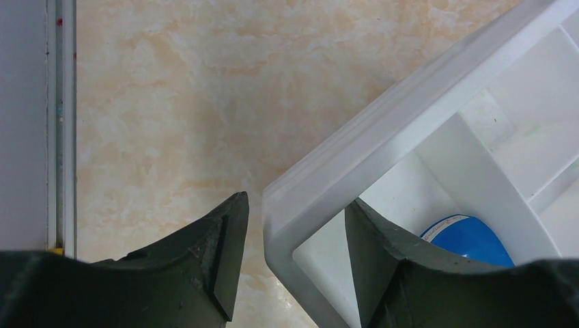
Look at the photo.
depth reading for point (502, 47) (m) ... 0.12
depth reading for point (356, 33) (m) ... 0.39
depth reading for point (342, 100) (m) ... 0.38
depth reading for point (353, 54) (m) ... 0.39
depth reading for point (343, 94) (m) ... 0.38
depth reading for point (274, 71) (m) ... 0.37
